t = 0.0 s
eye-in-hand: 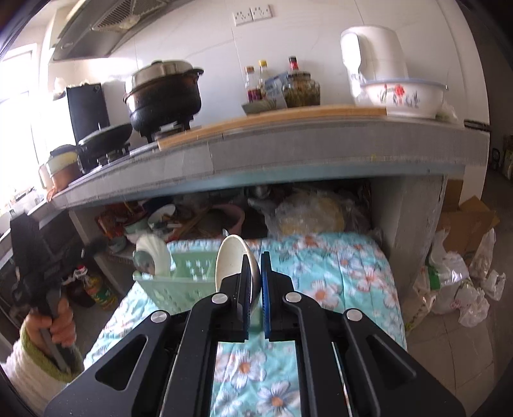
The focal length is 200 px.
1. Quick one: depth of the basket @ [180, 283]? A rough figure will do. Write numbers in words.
ten inches
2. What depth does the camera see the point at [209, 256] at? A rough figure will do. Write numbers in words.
twelve inches
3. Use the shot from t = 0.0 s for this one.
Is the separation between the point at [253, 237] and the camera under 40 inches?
yes
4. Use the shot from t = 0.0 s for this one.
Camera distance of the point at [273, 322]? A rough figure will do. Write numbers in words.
three inches
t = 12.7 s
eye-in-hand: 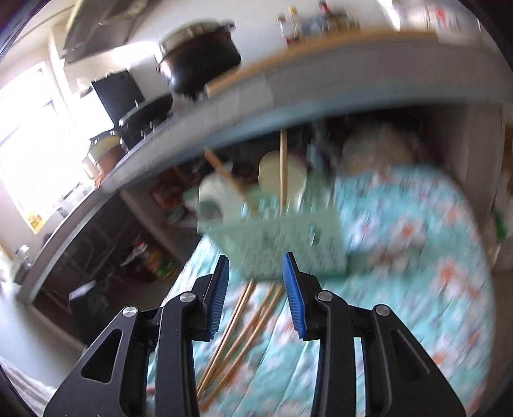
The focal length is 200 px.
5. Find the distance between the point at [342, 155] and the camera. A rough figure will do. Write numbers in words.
twenty-one inches
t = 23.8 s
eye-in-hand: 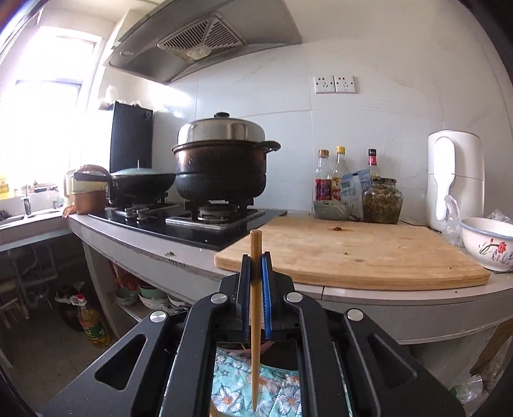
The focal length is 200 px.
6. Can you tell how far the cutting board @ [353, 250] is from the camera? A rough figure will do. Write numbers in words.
eleven inches
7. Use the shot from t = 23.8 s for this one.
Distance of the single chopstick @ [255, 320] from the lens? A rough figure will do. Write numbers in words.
four inches
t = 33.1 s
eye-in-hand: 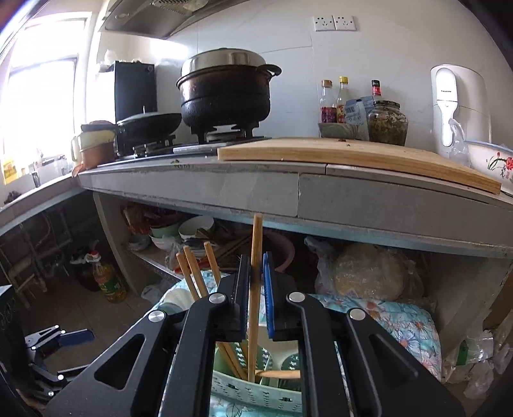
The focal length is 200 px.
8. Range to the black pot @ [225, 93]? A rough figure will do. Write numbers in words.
seventeen inches
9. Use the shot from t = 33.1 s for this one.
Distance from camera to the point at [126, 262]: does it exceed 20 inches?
yes
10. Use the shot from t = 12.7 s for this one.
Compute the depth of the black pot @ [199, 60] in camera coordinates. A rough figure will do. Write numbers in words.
seventeen inches
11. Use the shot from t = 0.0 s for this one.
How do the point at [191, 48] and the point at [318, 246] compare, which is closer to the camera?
the point at [318, 246]
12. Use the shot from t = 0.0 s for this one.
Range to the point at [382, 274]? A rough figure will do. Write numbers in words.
twelve inches
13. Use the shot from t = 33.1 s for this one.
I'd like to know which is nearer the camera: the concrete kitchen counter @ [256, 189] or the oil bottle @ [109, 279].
the concrete kitchen counter
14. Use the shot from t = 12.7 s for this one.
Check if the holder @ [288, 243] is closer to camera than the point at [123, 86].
yes
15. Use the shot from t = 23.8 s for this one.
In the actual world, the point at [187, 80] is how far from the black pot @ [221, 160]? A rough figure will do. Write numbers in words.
thirty-four inches
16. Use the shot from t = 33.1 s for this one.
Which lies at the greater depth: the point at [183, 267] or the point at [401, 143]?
the point at [401, 143]
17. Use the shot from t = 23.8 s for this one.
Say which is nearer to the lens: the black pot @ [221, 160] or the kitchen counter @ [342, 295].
the kitchen counter
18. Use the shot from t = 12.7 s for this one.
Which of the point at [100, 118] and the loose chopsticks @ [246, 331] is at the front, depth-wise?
the loose chopsticks @ [246, 331]
